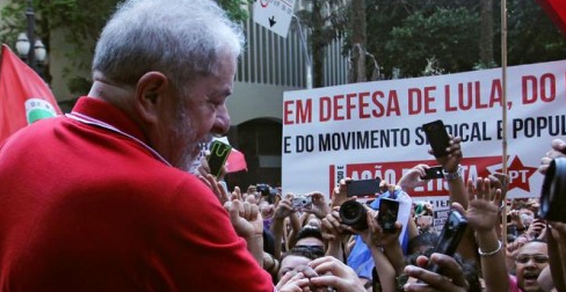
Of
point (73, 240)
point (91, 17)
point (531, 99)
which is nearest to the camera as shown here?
point (73, 240)

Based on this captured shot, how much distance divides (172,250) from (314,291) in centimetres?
77

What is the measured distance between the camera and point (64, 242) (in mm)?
1732

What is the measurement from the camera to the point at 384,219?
428 cm

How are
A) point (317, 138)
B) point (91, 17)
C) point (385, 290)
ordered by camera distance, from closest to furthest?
point (385, 290) < point (317, 138) < point (91, 17)

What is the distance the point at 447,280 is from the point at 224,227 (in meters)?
0.78

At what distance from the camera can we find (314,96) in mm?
7368

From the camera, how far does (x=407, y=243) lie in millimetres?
5265

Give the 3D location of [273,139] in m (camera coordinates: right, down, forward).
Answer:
(-0.46, -0.29, 37.53)

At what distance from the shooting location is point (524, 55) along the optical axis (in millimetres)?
27256

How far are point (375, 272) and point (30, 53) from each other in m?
11.9

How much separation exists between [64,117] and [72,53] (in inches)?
1127

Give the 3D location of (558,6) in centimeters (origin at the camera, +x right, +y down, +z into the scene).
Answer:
(182, -92, 535)

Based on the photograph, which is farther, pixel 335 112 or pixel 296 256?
pixel 335 112

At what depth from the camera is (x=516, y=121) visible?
6.18 metres

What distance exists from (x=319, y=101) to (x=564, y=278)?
3.66 meters

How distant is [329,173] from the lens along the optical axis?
281 inches

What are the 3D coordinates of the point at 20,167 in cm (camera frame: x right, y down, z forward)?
(-61, 5, 187)

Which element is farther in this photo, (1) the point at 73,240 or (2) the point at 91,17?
(2) the point at 91,17

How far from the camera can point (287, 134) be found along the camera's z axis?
7.51m

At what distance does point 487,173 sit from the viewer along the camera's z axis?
6268 mm

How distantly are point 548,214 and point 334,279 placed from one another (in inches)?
32.9

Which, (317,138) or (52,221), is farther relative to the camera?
(317,138)
